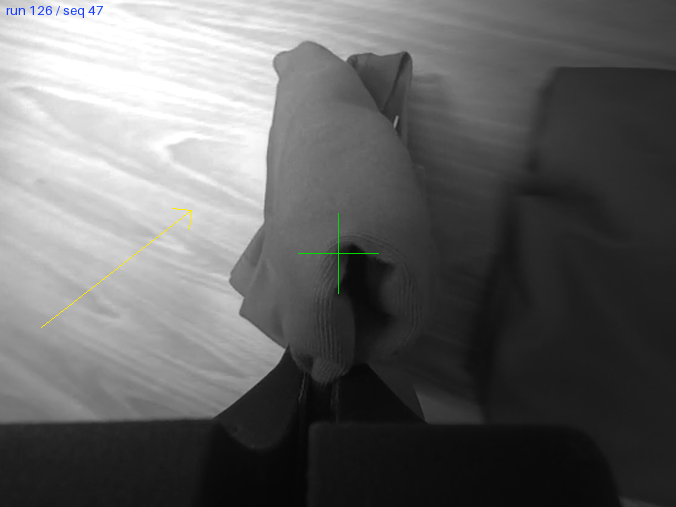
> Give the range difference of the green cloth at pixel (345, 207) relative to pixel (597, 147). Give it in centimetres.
Just about -9.8 centimeters.
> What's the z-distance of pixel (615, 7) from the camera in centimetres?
25.9 centimeters or so.
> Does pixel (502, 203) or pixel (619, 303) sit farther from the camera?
Probably pixel (502, 203).
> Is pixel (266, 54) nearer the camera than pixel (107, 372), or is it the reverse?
Closer: pixel (266, 54)
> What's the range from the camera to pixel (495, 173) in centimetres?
Estimated at 28.7 centimeters.
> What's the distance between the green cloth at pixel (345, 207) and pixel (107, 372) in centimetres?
They're about 38.7 centimeters apart.
